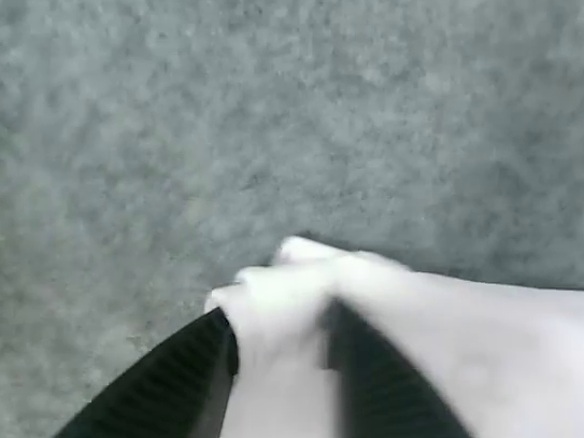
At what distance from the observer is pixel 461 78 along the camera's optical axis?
12.2 cm

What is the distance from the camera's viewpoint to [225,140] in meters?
0.118

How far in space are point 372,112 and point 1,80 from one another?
0.086 metres

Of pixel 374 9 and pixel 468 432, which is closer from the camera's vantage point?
pixel 468 432

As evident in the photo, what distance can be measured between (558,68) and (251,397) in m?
0.114

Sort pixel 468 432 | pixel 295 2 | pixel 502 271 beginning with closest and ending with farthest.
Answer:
pixel 468 432, pixel 295 2, pixel 502 271

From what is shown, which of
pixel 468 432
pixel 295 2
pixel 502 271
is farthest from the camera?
pixel 502 271

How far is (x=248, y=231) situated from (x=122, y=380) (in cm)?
4.7

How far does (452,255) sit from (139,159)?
85 millimetres

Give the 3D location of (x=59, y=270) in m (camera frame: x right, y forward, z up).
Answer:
(-0.058, 0.120, -0.013)

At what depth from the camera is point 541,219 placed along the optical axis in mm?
133

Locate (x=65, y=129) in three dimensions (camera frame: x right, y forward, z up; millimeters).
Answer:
(-53, 113, 21)

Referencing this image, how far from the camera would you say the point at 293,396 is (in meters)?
0.125

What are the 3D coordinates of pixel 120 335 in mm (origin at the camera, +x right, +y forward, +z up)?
(-44, 126, -30)

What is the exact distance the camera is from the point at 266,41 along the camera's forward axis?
0.115 metres

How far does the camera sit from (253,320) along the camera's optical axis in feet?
0.391

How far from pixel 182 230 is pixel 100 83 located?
3.9cm

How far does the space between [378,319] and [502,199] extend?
46mm

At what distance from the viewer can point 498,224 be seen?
13.2 cm

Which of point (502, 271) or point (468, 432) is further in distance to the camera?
point (502, 271)

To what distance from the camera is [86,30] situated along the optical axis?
110 mm

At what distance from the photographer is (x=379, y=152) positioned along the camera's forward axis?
0.405ft

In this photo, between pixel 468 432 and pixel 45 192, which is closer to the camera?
pixel 468 432
